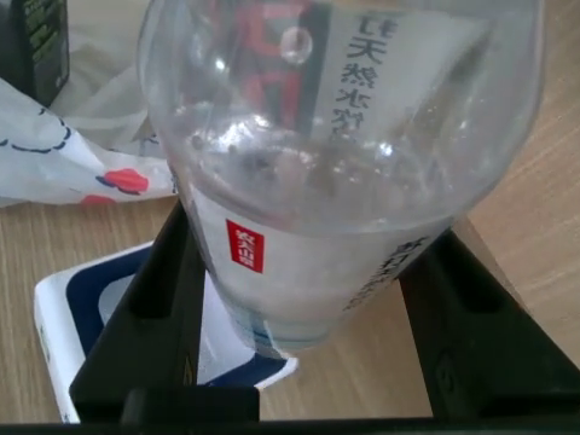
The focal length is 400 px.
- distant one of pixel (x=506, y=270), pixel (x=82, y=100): pixel (x=506, y=270)
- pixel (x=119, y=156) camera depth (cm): 23
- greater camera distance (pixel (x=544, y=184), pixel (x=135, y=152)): pixel (x=544, y=184)
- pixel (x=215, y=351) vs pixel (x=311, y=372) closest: pixel (x=215, y=351)
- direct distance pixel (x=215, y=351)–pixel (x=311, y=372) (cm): 11
